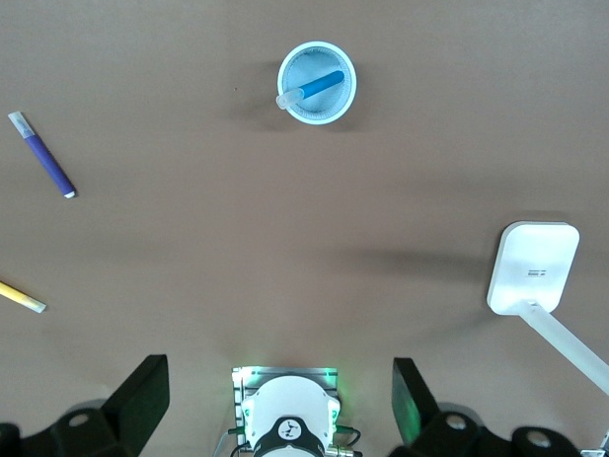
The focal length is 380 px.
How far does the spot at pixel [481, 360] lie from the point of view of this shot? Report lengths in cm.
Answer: 70.7 cm
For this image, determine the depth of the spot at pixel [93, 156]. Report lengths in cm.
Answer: 56.3 cm
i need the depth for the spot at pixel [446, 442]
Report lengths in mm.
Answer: 96 mm
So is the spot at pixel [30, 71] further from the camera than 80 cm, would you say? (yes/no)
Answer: no
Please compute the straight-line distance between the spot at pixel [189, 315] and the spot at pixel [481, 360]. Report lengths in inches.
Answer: 21.3 in
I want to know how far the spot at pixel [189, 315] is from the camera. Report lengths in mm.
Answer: 668 mm
